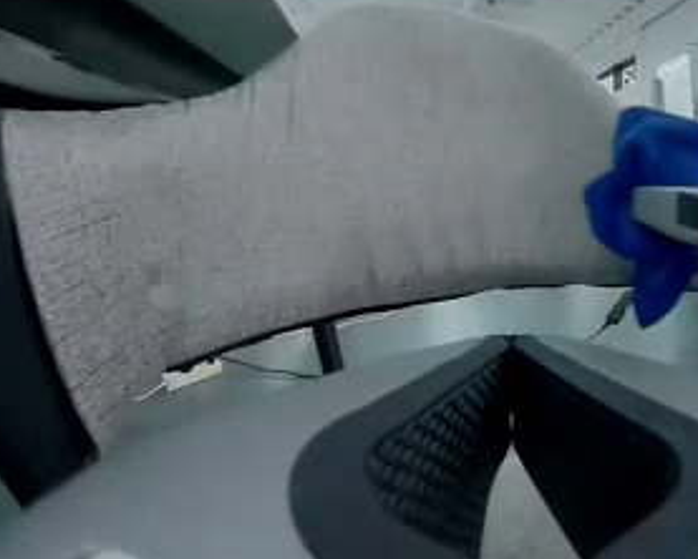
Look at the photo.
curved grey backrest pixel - [351, 187]
